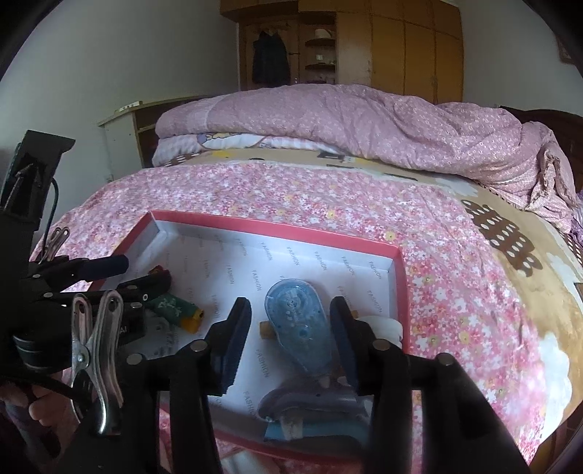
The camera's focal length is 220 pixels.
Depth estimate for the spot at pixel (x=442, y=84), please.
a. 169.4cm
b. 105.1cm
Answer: a. 169.4cm
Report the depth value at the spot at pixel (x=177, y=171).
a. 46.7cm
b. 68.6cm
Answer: a. 46.7cm
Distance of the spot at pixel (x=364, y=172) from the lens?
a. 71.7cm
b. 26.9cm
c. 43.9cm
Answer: c. 43.9cm
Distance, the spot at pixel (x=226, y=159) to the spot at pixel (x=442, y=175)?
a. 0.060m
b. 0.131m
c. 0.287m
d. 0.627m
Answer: d. 0.627m
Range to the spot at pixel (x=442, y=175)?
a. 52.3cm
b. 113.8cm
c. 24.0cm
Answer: a. 52.3cm
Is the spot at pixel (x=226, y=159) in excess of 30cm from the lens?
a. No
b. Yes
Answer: b. Yes
